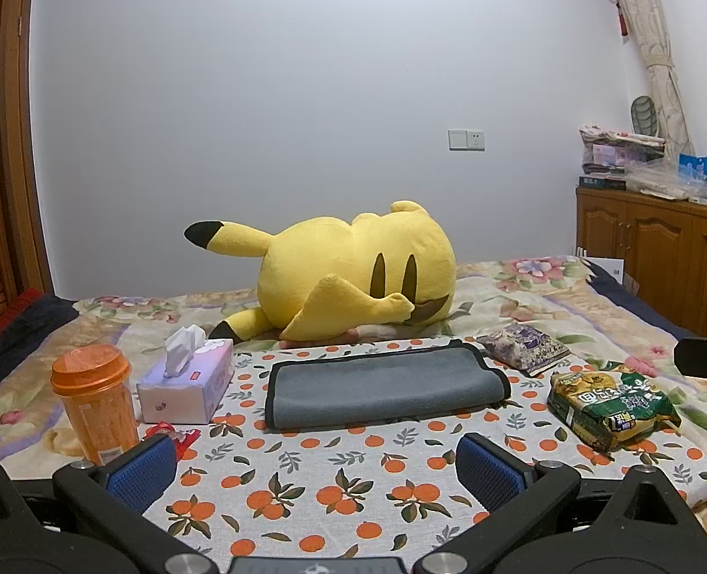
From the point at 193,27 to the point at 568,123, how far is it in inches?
69.24

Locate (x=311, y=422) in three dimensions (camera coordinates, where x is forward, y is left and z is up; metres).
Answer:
(0.467, 0.046, -0.150)

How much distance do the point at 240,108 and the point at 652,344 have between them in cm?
166.1

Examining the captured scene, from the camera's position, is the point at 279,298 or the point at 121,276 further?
the point at 121,276

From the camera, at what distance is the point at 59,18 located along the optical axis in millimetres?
1418

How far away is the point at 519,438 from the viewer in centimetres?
43.0

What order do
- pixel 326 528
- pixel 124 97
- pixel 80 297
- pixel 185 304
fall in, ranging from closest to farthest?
1. pixel 326 528
2. pixel 185 304
3. pixel 124 97
4. pixel 80 297

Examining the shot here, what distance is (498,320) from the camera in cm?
85.1

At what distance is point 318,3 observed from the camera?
1.605 m

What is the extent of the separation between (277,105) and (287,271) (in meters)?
1.204

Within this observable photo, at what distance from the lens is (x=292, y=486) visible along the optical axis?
1.216 feet

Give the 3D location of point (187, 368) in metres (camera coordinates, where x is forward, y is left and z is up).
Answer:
(0.500, 0.203, -0.098)

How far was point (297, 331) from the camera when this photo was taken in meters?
0.746

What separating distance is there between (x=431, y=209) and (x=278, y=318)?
4.061 feet

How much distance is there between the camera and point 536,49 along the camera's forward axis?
1.743 meters

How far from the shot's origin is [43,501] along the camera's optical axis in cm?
7.0

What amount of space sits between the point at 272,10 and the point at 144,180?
0.929 m

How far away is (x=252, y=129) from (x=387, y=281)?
3.991 ft

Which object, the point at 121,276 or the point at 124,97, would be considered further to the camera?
the point at 121,276

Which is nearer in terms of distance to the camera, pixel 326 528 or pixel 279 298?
pixel 326 528

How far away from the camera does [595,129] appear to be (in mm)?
1756

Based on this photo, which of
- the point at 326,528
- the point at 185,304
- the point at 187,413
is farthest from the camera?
the point at 185,304

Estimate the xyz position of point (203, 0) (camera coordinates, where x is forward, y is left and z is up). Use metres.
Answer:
(1.527, 0.618, 1.288)
